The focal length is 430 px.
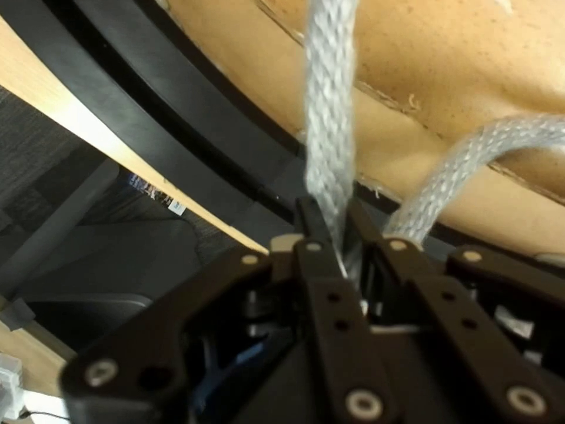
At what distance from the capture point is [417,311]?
0.346ft

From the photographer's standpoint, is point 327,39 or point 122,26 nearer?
point 327,39

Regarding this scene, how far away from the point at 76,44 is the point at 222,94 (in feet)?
0.243

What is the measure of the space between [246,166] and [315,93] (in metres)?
0.080

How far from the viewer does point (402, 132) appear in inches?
9.80

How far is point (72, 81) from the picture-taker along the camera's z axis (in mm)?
211

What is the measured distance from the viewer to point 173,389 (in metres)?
0.080

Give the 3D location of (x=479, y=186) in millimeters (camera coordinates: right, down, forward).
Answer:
(113, -14, 251)

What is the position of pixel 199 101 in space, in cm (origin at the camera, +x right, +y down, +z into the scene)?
(-4.2, -5.6, 21.4)

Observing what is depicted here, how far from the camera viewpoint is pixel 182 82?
0.211 m

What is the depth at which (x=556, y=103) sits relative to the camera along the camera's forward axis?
0.234 metres

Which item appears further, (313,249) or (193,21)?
(193,21)

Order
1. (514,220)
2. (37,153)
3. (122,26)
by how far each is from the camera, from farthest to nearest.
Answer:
(37,153), (514,220), (122,26)

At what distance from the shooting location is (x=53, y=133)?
3.979ft

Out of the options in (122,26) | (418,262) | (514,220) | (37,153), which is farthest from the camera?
(37,153)

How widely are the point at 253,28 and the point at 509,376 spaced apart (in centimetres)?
19.7

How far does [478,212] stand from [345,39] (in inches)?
5.98

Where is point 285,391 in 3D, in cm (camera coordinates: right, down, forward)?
(0.0, 3.4, 8.1)

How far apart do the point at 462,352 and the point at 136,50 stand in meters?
0.193

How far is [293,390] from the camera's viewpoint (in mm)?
81

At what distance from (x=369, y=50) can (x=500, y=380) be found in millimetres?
197

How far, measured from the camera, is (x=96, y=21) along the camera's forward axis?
0.202 metres
